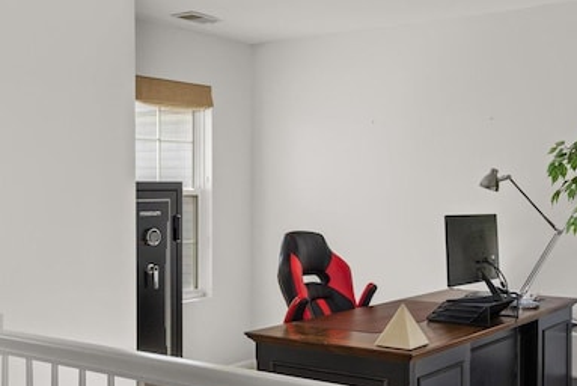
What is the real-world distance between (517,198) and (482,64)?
2.83ft

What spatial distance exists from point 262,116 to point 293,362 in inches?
128

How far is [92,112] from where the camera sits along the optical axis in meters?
4.21

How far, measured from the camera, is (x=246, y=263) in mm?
6011

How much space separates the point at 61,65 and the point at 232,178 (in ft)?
6.69

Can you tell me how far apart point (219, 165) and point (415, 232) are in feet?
4.99

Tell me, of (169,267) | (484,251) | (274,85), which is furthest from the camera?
(274,85)

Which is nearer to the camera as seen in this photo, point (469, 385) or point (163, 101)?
point (469, 385)

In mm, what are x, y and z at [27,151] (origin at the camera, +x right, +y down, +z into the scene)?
(-1234, -195, 3927)

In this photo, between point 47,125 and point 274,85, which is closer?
point 47,125

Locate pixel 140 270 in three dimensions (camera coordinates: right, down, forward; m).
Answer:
(-0.84, 0.45, 4.66)

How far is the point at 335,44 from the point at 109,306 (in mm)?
2454

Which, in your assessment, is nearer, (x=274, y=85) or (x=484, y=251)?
(x=484, y=251)

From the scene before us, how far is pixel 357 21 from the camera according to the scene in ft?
17.1

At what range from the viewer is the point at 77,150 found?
4.15 meters

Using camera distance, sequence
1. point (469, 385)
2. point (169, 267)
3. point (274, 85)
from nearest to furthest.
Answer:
1. point (469, 385)
2. point (169, 267)
3. point (274, 85)

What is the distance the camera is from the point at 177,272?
4.91 meters

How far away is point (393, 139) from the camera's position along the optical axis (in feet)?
17.4

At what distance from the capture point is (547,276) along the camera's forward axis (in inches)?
182

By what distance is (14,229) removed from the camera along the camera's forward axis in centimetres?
386

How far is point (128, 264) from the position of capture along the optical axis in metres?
4.39

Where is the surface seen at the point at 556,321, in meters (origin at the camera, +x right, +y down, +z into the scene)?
(1.33, 0.64, 3.88)

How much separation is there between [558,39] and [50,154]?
2880 mm
